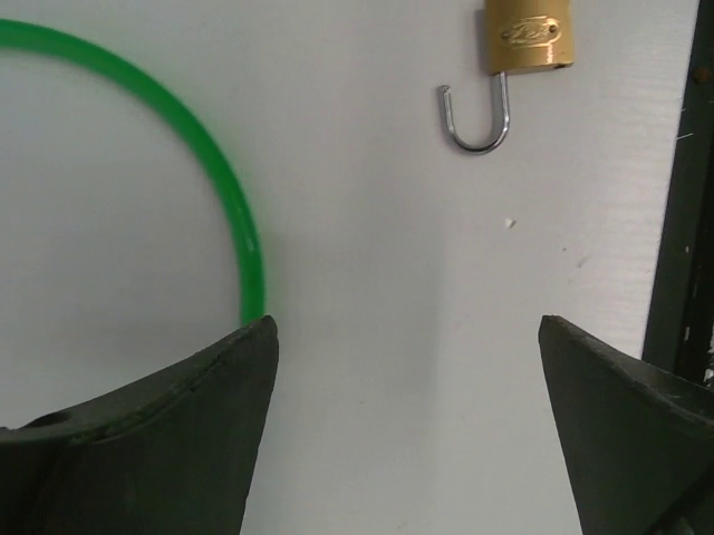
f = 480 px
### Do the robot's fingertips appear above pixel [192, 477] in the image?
yes

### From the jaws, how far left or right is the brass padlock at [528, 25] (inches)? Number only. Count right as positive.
2.0

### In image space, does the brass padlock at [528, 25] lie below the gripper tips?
no

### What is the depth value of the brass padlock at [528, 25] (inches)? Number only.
8.0

